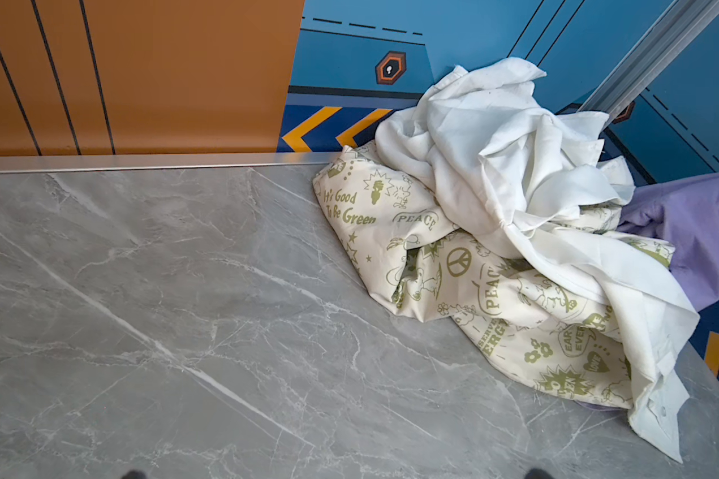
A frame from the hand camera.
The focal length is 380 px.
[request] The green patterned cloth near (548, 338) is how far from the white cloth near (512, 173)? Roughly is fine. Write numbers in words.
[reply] eighteen centimetres
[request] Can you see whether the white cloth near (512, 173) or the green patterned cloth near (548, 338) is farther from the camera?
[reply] the green patterned cloth
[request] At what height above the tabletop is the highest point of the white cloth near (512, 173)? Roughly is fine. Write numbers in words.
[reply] seventeen centimetres
